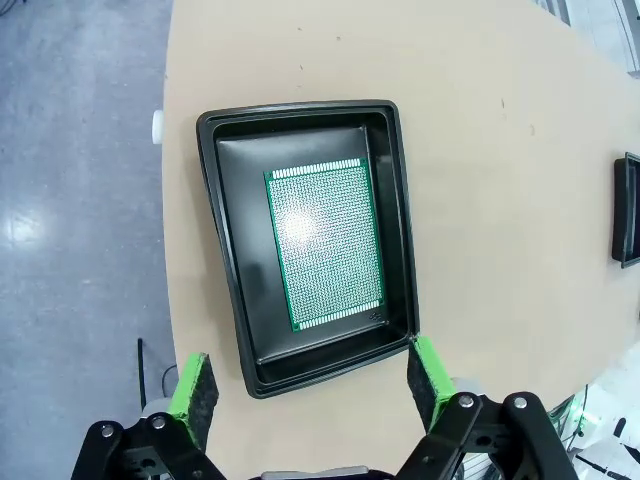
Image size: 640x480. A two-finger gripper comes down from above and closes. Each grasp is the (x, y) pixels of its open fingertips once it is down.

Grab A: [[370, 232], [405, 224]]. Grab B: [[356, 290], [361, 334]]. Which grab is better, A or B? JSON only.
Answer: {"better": "A", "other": "misses"}

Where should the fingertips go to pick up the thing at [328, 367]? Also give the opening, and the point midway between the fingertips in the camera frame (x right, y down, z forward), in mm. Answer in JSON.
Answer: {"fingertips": [[357, 245], [420, 245]], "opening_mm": 59, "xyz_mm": [57, 1, 281]}

